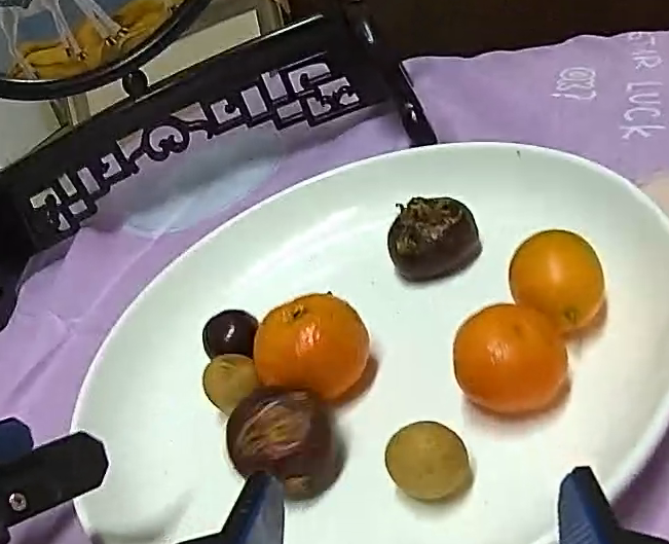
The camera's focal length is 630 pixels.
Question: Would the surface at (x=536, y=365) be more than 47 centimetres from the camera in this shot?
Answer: No.

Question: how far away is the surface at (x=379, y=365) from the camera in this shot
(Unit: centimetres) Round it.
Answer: 26 centimetres.

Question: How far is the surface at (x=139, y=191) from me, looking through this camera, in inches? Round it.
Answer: 20 inches.

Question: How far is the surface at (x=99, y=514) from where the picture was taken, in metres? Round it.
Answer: 0.21 metres.

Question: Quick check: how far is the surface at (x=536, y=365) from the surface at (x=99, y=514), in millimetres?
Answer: 163 millimetres.

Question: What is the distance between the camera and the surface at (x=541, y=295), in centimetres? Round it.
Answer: 22 centimetres.

